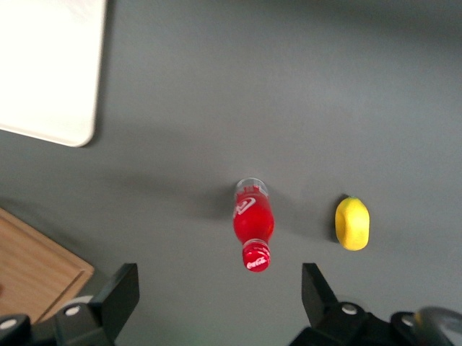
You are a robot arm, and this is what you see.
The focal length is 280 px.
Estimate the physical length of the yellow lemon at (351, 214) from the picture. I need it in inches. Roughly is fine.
Around 3 inches, longest side.
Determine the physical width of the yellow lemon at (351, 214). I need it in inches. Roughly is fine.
2 inches, roughly.
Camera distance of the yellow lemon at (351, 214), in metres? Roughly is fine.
The yellow lemon at (351, 214) sits about 0.41 metres away.
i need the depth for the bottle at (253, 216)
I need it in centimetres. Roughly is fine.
Its depth is about 33 centimetres.
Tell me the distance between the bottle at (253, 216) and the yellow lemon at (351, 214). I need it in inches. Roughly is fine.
~7 inches
